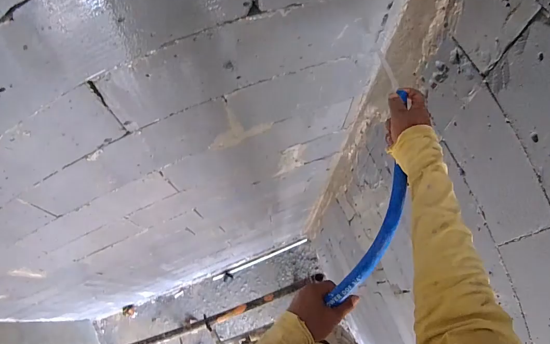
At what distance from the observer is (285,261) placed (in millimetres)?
2820

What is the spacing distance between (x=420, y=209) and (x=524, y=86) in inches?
11.49

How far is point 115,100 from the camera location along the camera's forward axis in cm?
55.5

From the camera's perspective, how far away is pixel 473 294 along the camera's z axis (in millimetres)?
280

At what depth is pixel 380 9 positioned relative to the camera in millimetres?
596

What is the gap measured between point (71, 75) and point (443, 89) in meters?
0.723

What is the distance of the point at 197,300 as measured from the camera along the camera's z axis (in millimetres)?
2718

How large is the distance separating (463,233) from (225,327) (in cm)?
281.1

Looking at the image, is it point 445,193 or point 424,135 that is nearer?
point 445,193

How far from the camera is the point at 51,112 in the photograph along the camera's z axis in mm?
485

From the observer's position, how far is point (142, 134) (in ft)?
2.246

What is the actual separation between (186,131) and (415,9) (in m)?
0.596

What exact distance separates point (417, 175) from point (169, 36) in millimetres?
442

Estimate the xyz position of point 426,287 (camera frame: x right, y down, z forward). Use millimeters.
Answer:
(171, 132, 319)

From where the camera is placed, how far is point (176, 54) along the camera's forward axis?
0.525 m

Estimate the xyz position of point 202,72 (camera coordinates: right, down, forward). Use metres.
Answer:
(-0.146, -0.196, 0.600)

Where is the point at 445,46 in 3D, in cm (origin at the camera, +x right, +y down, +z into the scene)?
(33.6, -26.4, 54.7)

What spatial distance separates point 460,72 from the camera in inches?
20.95

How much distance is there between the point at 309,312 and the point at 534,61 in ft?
1.713
